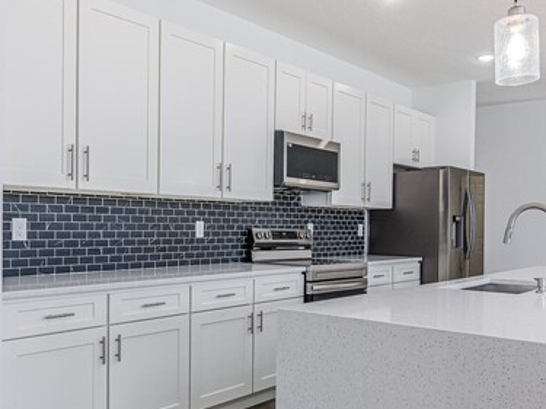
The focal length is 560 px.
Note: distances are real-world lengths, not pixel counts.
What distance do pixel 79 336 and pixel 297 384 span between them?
1174mm

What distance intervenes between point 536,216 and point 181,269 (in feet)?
15.3

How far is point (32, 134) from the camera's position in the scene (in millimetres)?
2610

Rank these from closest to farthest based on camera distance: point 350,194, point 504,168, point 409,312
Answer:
1. point 409,312
2. point 350,194
3. point 504,168

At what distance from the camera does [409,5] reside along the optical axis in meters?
3.69

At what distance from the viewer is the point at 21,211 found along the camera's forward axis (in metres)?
2.84

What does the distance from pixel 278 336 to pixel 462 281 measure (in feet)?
4.28

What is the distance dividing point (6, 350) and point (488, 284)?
222 cm

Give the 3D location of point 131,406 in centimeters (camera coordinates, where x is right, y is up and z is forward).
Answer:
(-69, -99, 272)

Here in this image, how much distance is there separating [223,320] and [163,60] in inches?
59.5

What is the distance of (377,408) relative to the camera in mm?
1674

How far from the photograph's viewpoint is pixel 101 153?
2.87 metres

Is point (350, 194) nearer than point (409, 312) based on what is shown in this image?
No

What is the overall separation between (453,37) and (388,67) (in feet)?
3.15

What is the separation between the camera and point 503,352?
1.44 m

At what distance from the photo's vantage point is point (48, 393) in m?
2.42

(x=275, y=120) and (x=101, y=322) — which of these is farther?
(x=275, y=120)

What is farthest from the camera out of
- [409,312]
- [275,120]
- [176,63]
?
[275,120]

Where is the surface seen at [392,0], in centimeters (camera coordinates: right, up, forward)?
(77, 131, 363)

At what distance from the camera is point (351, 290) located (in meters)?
4.04

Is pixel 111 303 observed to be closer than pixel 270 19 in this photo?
Yes

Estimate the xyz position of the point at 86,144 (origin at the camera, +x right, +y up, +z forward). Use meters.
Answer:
(-0.92, 0.29, 2.81)

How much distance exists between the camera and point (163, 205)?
353 cm
